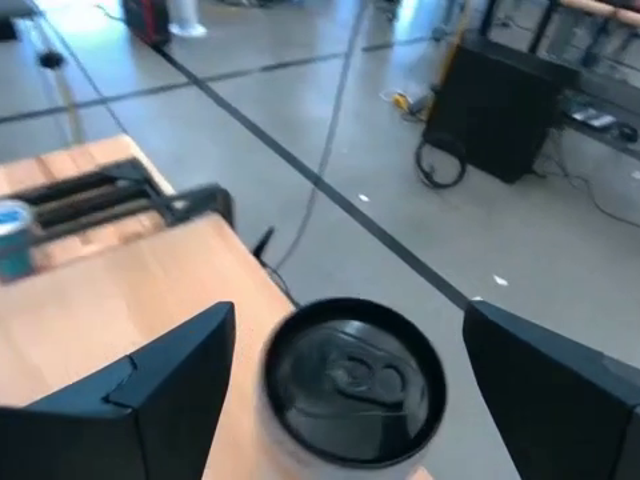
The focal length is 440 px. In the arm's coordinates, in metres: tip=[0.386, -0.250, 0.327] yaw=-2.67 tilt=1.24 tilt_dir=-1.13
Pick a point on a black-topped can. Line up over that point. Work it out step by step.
Black-topped can: pixel (354, 388)
Spot straight below the gripper: (341, 376)
Error right in the image ≈ 0.003 m
Error up in the image ≈ -0.004 m
Image right, in the arm's axes = (cos(yaw), sin(yaw)) = (cos(-2.67), sin(-2.67)) = (-0.891, -0.454)
Image up, in the arm's axes = (-sin(yaw), cos(yaw)) = (0.454, -0.891)
Move = error right · image right + error up · image up = 0.003 · (-0.891, -0.454) + (-0.004) · (0.454, -0.891) = (-0.004, 0.002) m
New position = tip + move = (0.386, -0.250) + (-0.004, 0.002) = (0.382, -0.248) m
Distance to move = √((-0.004)² + 0.002²) = 0.004 m
Lined up to begin with (within 0.02 m)? 0.004 < 0.02, so yes
